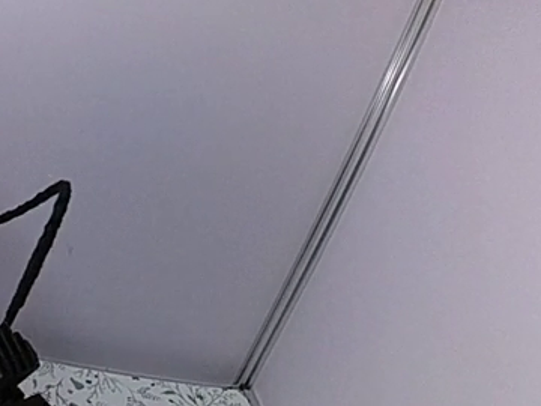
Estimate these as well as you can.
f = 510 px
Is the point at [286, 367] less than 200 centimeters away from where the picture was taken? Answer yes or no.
Yes.
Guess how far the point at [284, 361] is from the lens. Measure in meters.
0.996 meters.
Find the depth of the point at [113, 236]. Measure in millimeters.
865 millimeters.
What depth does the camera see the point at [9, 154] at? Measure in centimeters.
74.7 centimeters.
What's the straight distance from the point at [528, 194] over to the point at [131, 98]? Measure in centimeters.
60.4 centimeters.
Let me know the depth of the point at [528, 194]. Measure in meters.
0.620 meters.
